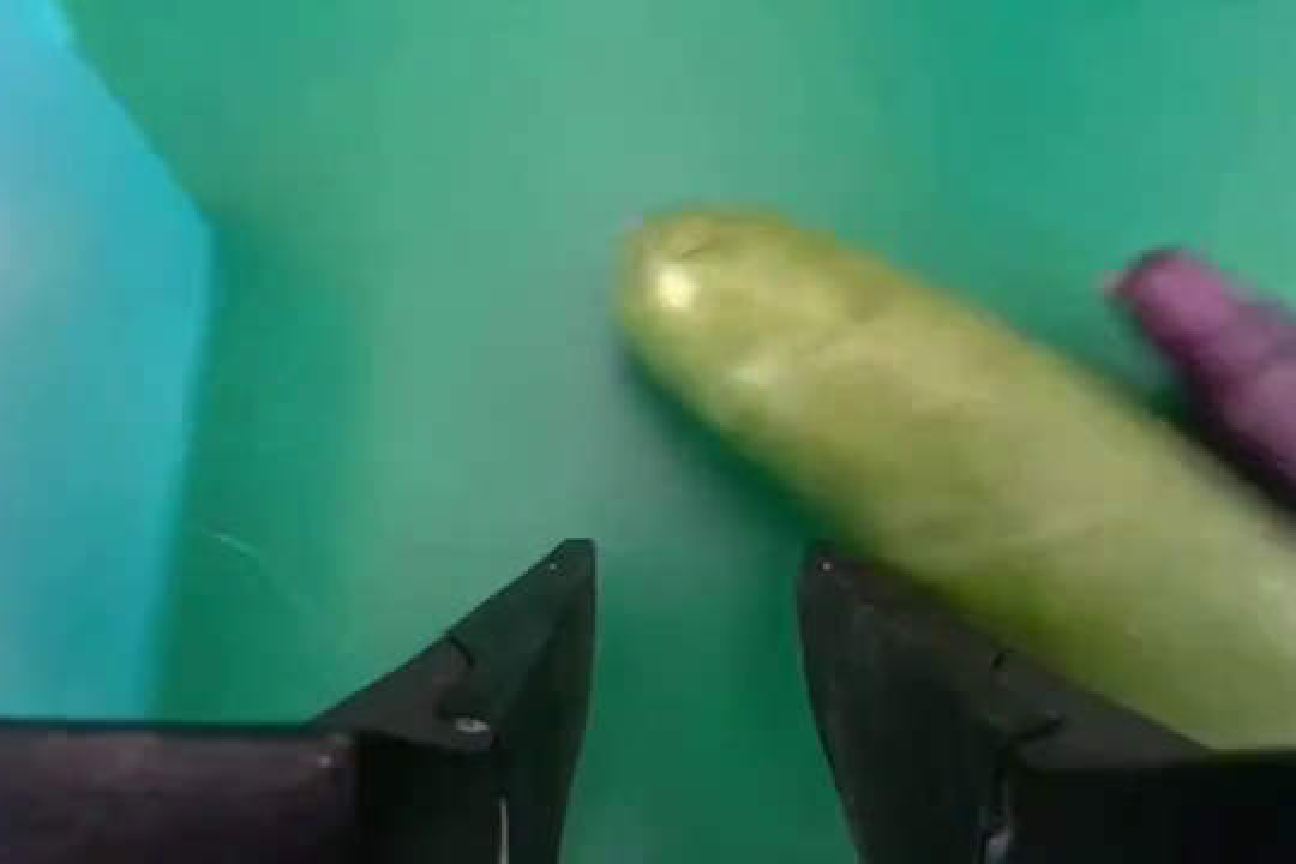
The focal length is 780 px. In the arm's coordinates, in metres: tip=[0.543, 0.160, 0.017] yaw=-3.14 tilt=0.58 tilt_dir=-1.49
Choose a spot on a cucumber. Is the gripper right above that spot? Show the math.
Cucumber: pixel (975, 459)
Where the gripper would land: (679, 582)
Offset right in the picture: about 0.035 m
Offset up in the picture: about 0.014 m
Picture right, in the arm's axes = (cos(yaw), sin(yaw)) = (cos(-3.14), sin(-3.14)) = (-1.000, -0.002)
Picture up, in the arm's axes = (-sin(yaw), cos(yaw)) = (0.002, -1.000)
Move = offset right * picture right + offset up * picture up = 0.035 * (-1.000, -0.002) + 0.014 * (0.002, -1.000) = (-0.035, -0.014) m
Goal = tip + move = (0.543, 0.160) + (-0.035, -0.014) = (0.508, 0.146) m
Distance to move = sqrt((-0.035)^2 + (-0.014)^2) = 0.038 m
Lined up (within 0.02 m)? 0.038 >= 0.02, so no
